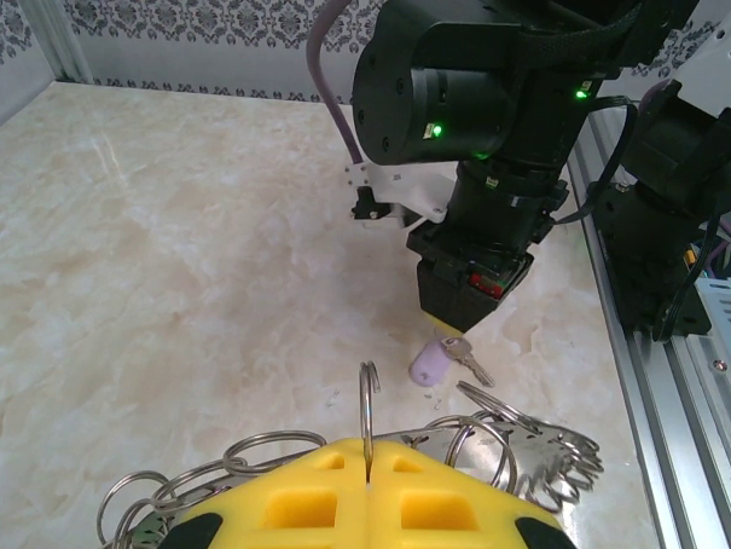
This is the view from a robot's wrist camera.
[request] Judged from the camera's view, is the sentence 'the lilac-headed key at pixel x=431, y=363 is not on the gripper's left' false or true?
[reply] true
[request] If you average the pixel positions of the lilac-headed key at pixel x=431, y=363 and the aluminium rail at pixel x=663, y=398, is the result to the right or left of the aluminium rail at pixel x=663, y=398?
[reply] left
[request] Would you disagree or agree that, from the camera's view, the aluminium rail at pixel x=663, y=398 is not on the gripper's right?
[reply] disagree
